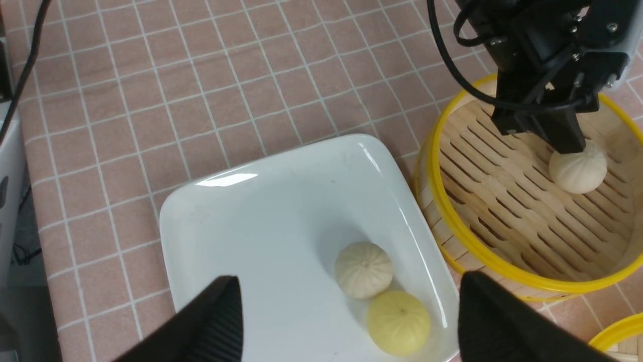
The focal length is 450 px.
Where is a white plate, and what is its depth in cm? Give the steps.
Location: (259, 222)
Endpoints: (172, 294), (434, 240)
Span in pixels = sqrt((434 - 172)^2 + (294 - 240)^2) = 268 px
Actual span: about 24.5 cm
Depth = focal length * actual span / span in pixels = 450 * 24.5 / 268 = 41.1 cm
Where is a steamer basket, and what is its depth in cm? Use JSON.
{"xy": [550, 239], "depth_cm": 43.8}
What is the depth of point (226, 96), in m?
0.505
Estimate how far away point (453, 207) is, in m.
0.446
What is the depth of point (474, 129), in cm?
48.3
